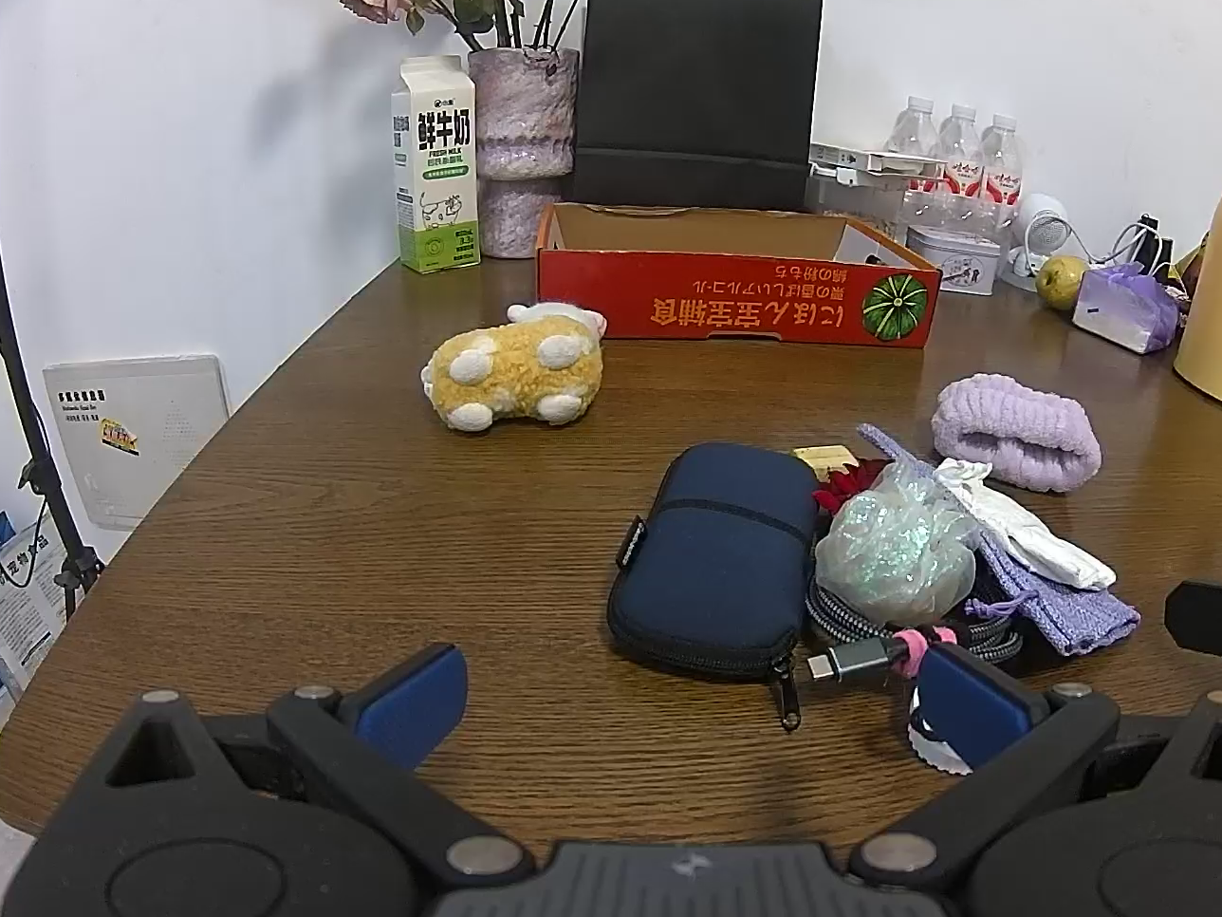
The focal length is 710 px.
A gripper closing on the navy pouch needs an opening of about 7.3 centimeters.
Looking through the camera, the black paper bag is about 68.9 centimeters away.
